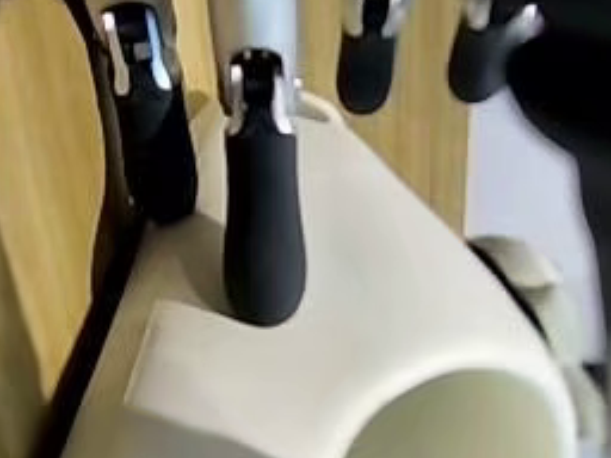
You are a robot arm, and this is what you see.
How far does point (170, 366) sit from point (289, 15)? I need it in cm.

~5.2 cm

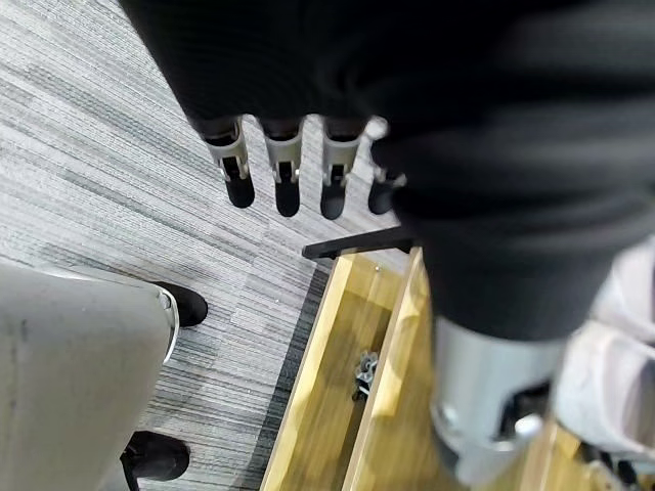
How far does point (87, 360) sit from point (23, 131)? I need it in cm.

~54.5 cm

